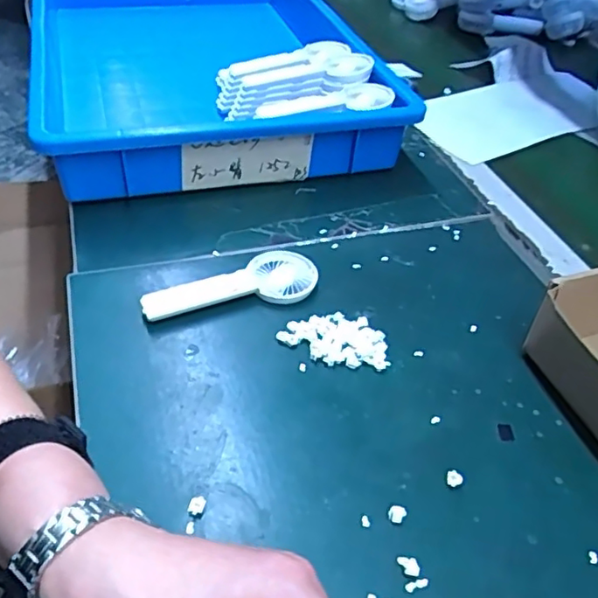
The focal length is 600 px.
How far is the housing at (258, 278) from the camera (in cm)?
48.7
